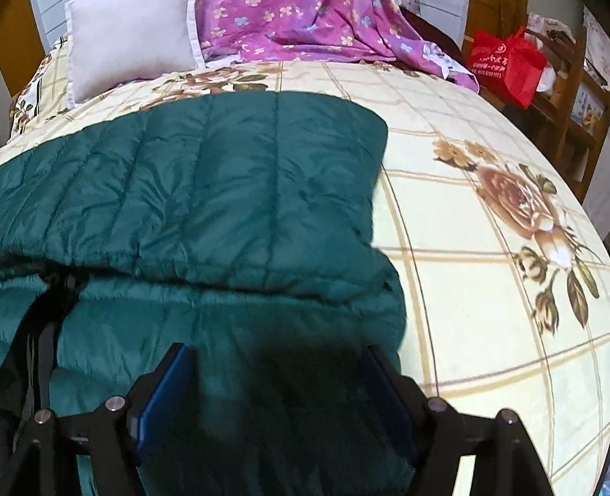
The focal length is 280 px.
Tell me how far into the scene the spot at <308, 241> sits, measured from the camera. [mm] 128 mm
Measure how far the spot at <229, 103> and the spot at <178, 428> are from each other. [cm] 21 cm
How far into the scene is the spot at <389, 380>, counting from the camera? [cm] 9 cm
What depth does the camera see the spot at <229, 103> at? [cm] 19 cm
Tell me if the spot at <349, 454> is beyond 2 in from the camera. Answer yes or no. yes
